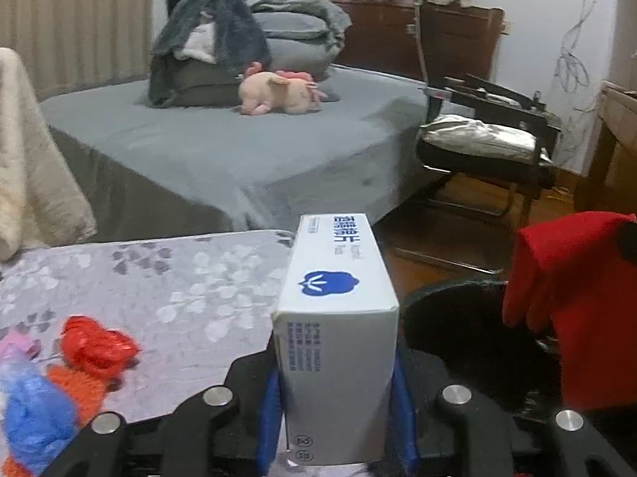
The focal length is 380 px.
Find the distance between the blue plastic bag @ <39, 417> and the white-and-blue carton @ <336, 303>. (in cm) No need to be exact. Don't use digits.
twenty-six centimetres
Quick check: width of the white-and-blue carton @ <336, 303>, in cm? No need to be exact. Don't use digits.
three centimetres
checking depth order, the white-and-blue carton @ <336, 303> or the blue plastic bag @ <39, 417> nearer the camera?
the white-and-blue carton
